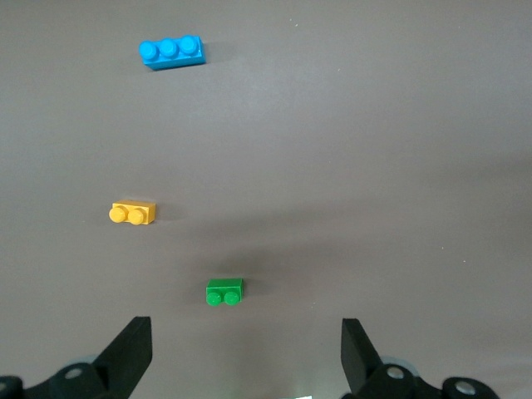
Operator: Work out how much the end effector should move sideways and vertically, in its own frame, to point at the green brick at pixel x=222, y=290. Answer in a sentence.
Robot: Aligning the claw with the green brick at pixel x=222, y=290 in the tool frame takes 0.07 m left and 0.13 m down.
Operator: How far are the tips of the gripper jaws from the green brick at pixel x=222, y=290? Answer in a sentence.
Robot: Distance from the claw tips to the green brick at pixel x=222, y=290 is estimated at 0.44 m.
